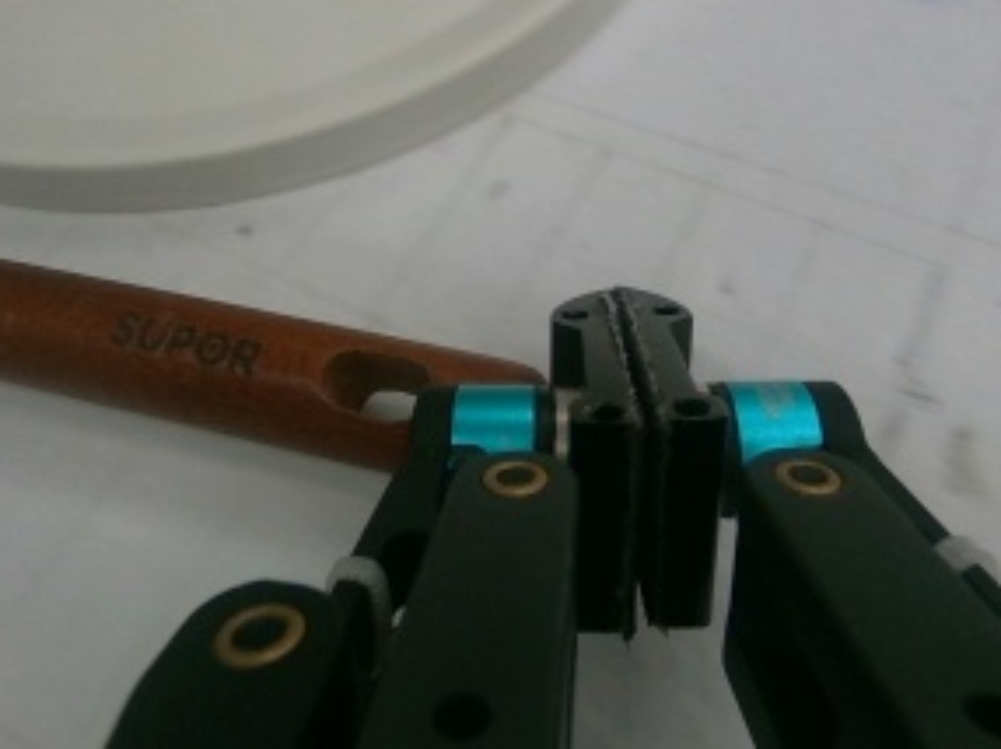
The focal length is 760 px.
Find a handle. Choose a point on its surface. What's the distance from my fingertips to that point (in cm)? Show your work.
Where the fingertips would meet: pixel (595, 372), depth ≈ 11.2 cm
Handle: pixel (92, 337), depth ≈ 10.6 cm
Forward = object depth - fingertip depth = 10.6 - 11.2 = -0.6 cm
Right of the fingertips ≈ -7.1 cm
Down from the fingertips ≈ -0.5 cm
Straight-line distance = √(forward² + right² + down²) = √((-0.6)² + (-7.1)² + (-0.5)²) = 7.1 cm
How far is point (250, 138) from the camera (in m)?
0.127
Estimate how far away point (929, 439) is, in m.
0.108
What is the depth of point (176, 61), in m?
0.138
